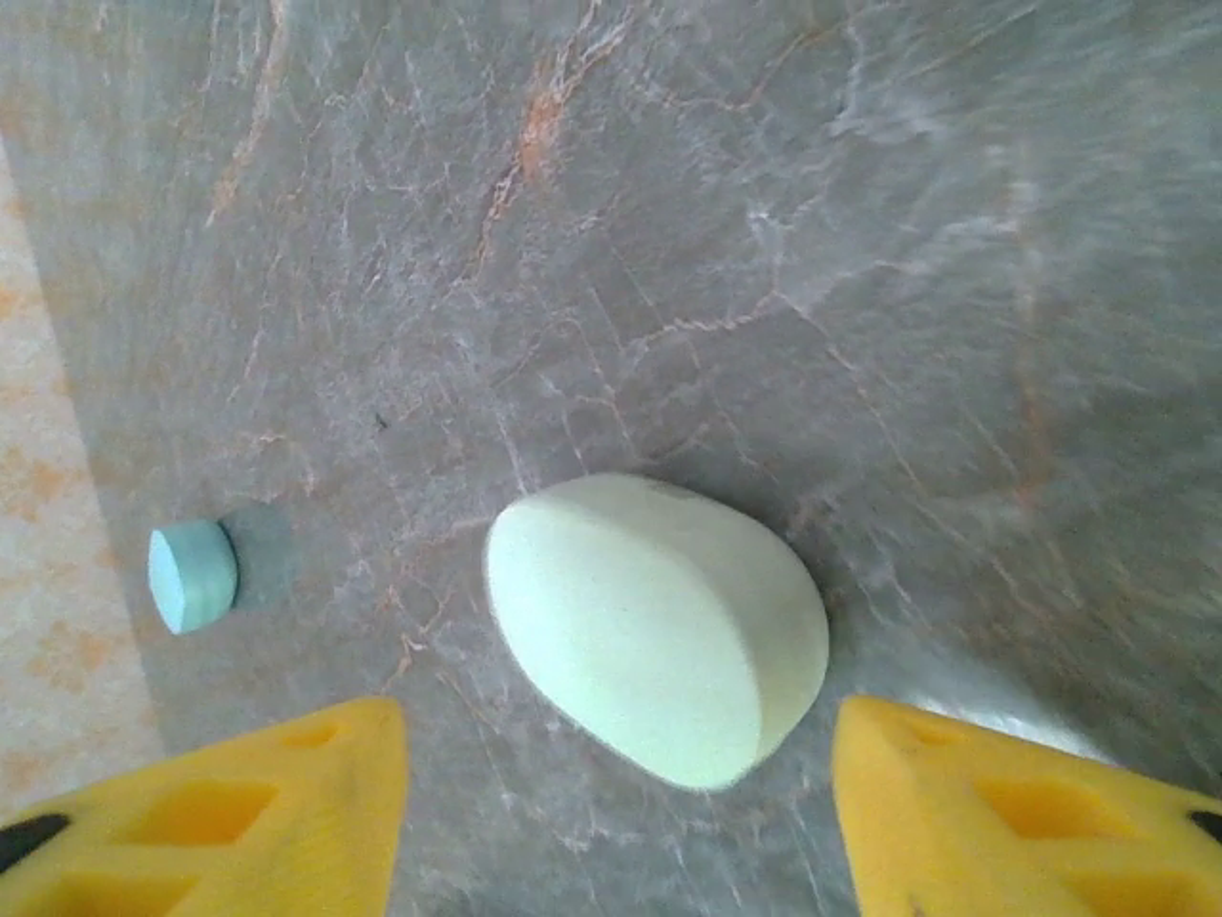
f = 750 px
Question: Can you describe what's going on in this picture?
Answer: Two yellow gripper fingers reach in from the bottom of the view over a grey, veined surface. A smooth, pale green rounded object lies between and just beyond them, and a small light blue-green cylindrical piece sits off to the left. A strip of cream material with orange patterning runs along the left edge.

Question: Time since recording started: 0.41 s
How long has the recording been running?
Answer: It has been running for 0.41 s.

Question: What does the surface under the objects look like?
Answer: It is a grey, marble-like surface with white and rusty orange veins.

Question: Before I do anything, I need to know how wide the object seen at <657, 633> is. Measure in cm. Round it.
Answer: 6

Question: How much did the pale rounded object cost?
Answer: I can't tell what it cost from the photo.

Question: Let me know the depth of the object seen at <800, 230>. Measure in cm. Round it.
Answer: 10

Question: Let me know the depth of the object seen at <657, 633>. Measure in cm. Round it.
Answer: 11

